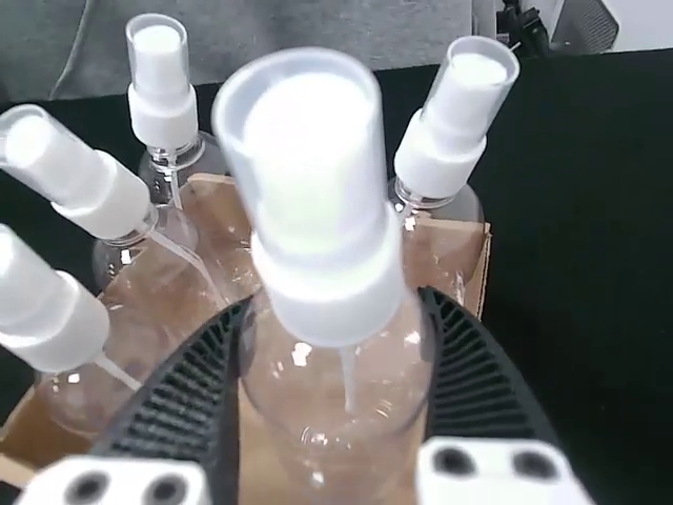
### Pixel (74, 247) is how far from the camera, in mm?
The camera is 302 mm from pixel (74, 247).

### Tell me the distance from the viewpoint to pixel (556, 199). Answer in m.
It's about 0.268 m away.

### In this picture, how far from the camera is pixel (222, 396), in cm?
Close to 9.8 cm.

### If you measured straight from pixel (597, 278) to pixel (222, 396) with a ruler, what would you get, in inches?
About 8.1 in apart.

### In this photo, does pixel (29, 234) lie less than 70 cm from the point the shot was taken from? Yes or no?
yes

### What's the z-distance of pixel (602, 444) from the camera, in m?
It's about 0.191 m away.

